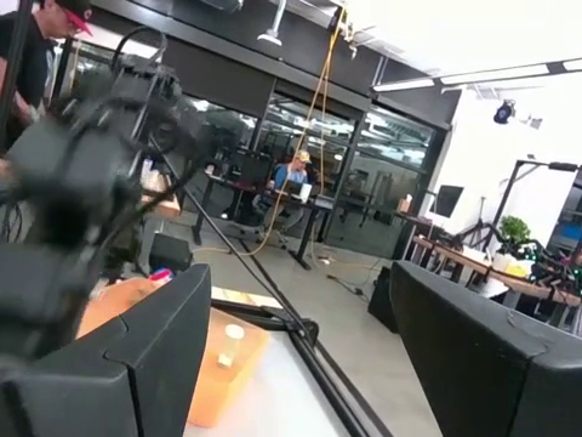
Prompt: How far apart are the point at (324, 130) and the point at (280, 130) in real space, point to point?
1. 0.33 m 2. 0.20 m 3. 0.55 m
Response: 3

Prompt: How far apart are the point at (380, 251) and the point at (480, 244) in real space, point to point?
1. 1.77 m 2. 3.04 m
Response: 1

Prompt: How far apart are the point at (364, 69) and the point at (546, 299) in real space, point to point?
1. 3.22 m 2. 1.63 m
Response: 1

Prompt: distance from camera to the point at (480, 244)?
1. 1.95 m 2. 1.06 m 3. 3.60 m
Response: 3

